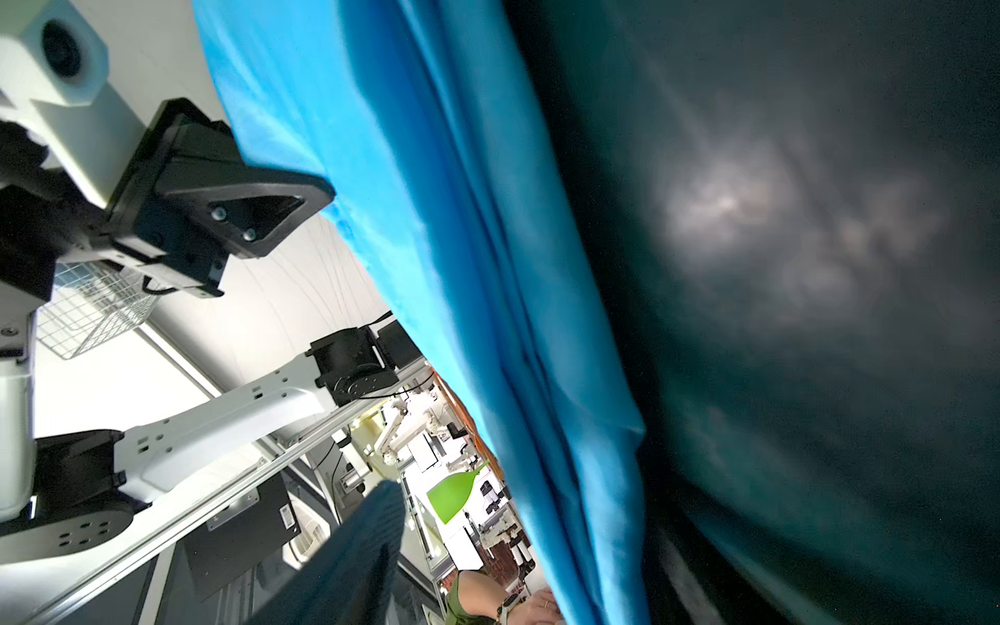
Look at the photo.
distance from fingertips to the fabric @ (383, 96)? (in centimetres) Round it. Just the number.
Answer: 9
